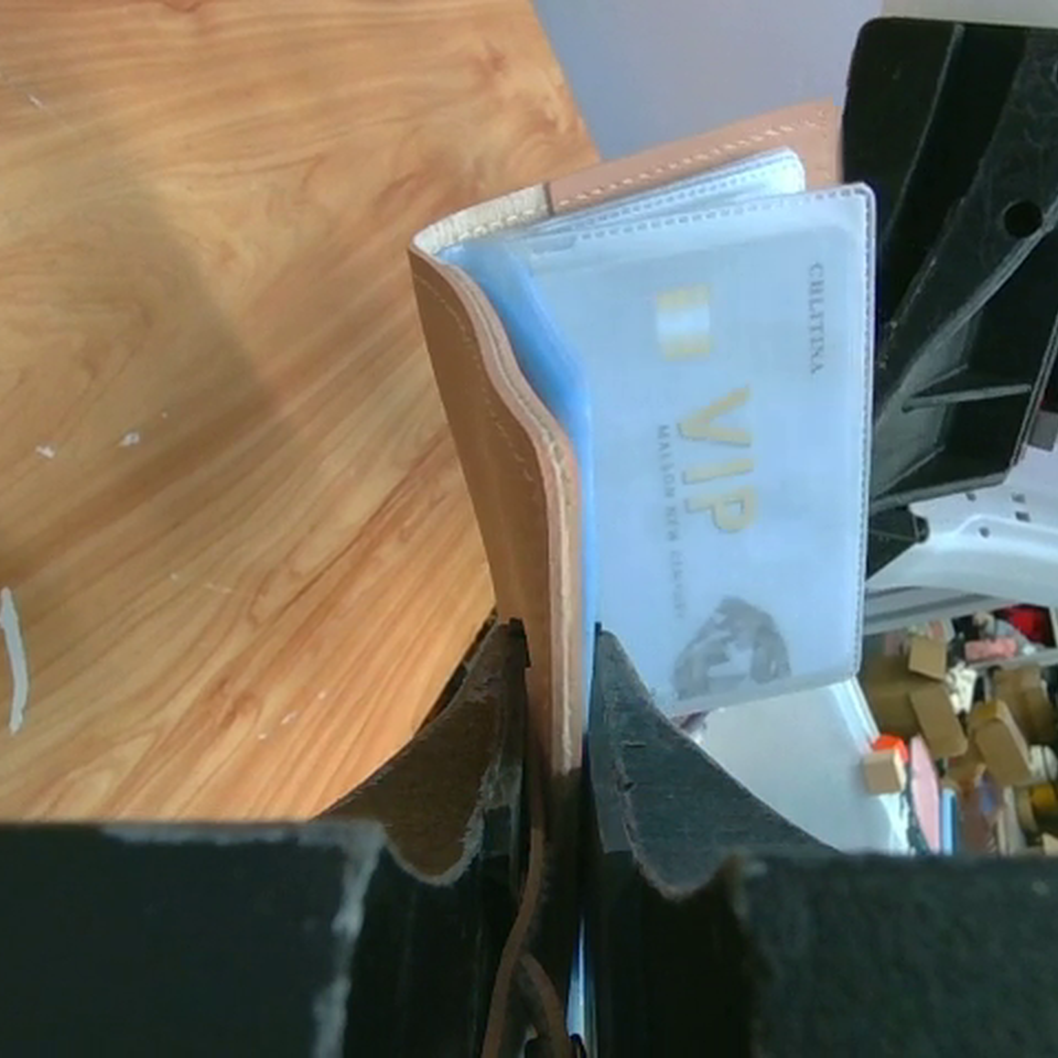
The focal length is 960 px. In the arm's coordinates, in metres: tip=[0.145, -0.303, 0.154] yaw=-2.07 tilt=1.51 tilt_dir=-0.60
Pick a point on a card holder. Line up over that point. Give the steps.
Card holder: pixel (541, 486)
Spot straight below the gripper: (30, 798)
Error right in the picture ≈ -0.042 m, ignoring height (the point only appears right of the landing spot because of the viewpoint)
Error up in the picture ≈ -0.004 m
Picture right, in the arm's axes = (cos(yaw), sin(yaw)) = (cos(-2.07), sin(-2.07)) = (-0.479, -0.878)
Picture up, in the arm's axes = (-sin(yaw), cos(yaw)) = (0.878, -0.479)
Move = error right × picture right + error up × picture up = -0.042 × (-0.479, -0.878) + (-0.004) × (0.878, -0.479) = (0.017, 0.039) m
Goal = tip + move = (0.145, -0.303) + (0.017, 0.039) = (0.162, -0.264) m
Distance to move = √(0.017² + 0.039²) = 0.043 m
Lined up before moving (within 0.02 m)? 0.043 ≥ 0.02, so no
